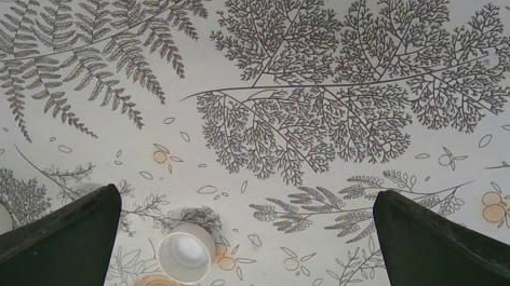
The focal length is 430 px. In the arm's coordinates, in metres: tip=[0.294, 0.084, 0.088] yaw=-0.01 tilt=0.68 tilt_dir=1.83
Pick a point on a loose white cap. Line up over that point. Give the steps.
Loose white cap: pixel (186, 254)
Spot straight below the gripper: (278, 148)
Gap right in the image ≈ -0.049 m
Gap up in the image ≈ -0.061 m
Image right, in the arm's axes = (cos(yaw), sin(yaw)) = (cos(-0.01), sin(-0.01)) = (1.000, -0.010)
Image up, in the arm's axes = (-sin(yaw), cos(yaw)) = (0.010, 1.000)
Move = gap right × image right + gap up × image up = -0.049 × (1.000, -0.010) + (-0.061) × (0.010, 1.000) = (-0.050, -0.061) m
Target = tip + move = (0.294, 0.084) + (-0.050, -0.061) = (0.244, 0.023) m
Length of the move = √((-0.050)² + (-0.061)²) = 0.079 m
Already lined up (within 0.02 m)? 0.079 ≥ 0.02, so no
